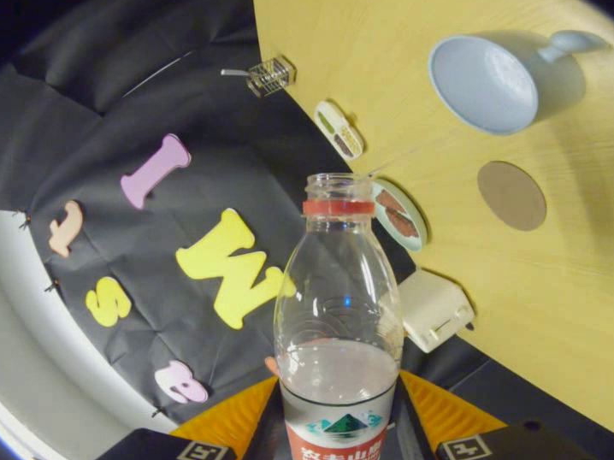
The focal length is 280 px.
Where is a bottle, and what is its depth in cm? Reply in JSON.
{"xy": [335, 318], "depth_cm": 10.2}
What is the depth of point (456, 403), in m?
0.097
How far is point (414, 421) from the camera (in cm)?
8.9
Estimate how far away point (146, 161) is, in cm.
75.5
